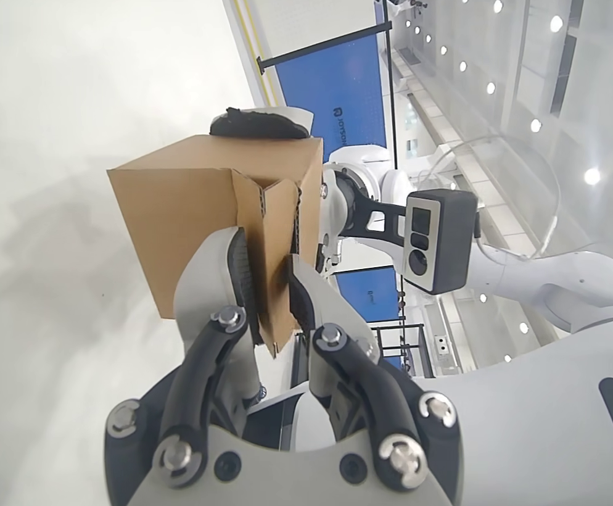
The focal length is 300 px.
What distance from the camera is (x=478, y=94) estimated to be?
579.8cm

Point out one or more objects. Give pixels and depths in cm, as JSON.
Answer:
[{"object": "carton", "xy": [185, 218], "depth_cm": 12.7}]

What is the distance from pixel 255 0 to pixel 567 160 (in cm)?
508.1

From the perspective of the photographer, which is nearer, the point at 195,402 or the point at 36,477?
the point at 195,402

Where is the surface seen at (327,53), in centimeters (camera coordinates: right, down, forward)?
(18.5, -172.2, 254.7)

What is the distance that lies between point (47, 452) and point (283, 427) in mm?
582

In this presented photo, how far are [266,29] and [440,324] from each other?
5692 mm

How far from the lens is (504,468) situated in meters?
0.36

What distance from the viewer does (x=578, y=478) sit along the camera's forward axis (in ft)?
1.03

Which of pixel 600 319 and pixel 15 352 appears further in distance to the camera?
pixel 600 319

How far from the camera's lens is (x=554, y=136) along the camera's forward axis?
15.451 ft

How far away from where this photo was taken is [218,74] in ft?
1.36

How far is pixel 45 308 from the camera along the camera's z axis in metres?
0.15

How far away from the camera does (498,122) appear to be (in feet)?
18.49

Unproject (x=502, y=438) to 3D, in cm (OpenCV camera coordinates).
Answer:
(25.8, 24.3, 37.8)

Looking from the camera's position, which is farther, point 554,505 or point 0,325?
point 554,505

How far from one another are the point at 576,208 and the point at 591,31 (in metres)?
2.49

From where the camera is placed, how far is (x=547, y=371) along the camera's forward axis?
40.1 centimetres
